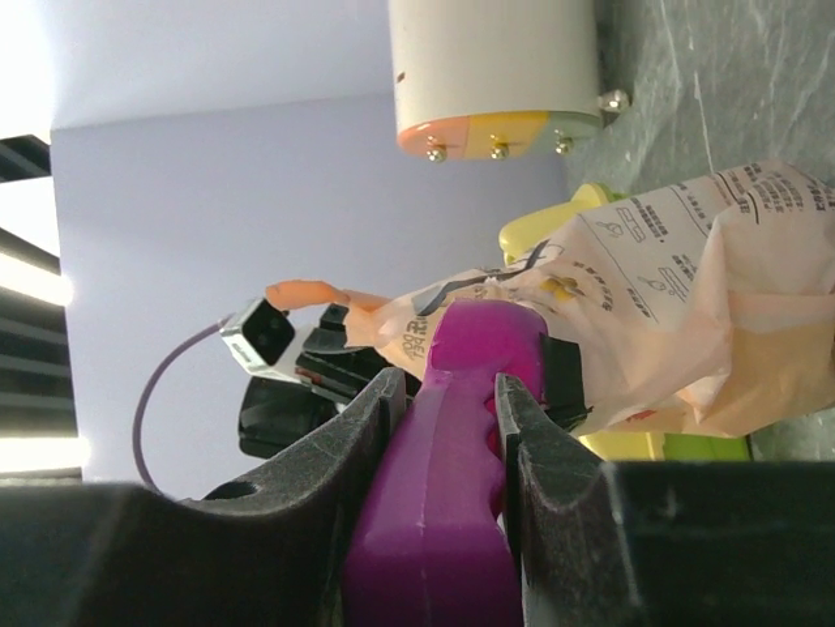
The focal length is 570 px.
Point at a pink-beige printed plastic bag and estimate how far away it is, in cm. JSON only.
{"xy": [737, 288], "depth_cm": 23.5}
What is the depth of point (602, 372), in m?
0.227
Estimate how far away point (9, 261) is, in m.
2.377
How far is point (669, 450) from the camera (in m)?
0.393
